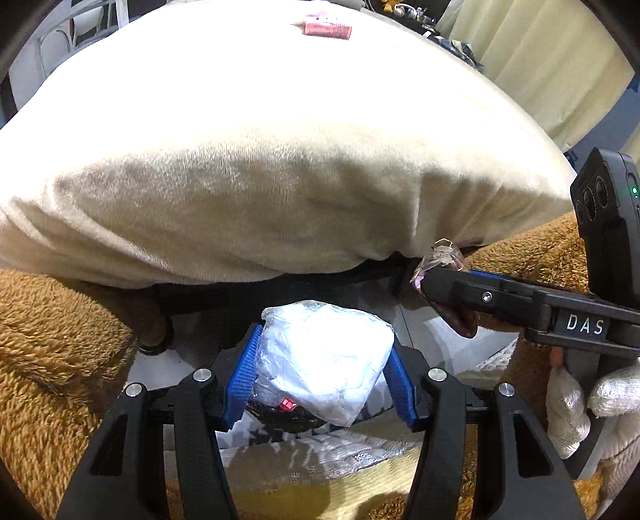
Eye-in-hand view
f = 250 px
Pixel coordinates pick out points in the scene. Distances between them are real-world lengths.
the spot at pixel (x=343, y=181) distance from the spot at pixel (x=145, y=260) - 15.9 centimetres.
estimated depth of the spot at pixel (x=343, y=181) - 16.0 centimetres.
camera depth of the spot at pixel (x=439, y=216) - 23.7 centimetres.
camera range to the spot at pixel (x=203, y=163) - 11.9 centimetres.
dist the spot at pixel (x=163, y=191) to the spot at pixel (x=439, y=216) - 24.7 centimetres.
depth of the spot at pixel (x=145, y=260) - 15.5 centimetres.
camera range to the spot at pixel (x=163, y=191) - 12.0 centimetres.
